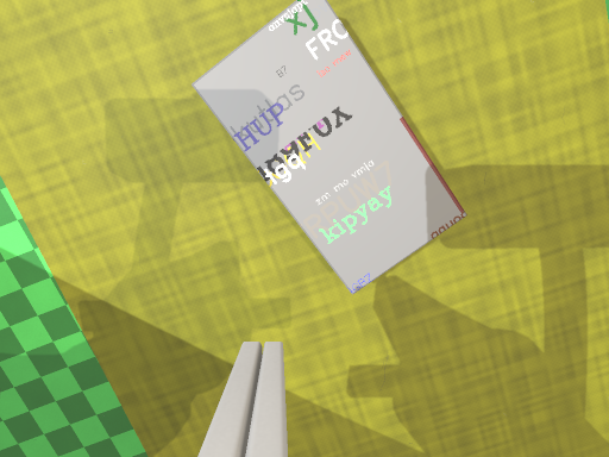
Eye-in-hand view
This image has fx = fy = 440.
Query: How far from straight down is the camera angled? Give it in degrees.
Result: 14°.
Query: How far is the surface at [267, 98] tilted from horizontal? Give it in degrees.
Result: 0°.
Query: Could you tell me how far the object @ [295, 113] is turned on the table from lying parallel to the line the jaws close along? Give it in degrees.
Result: 54°.
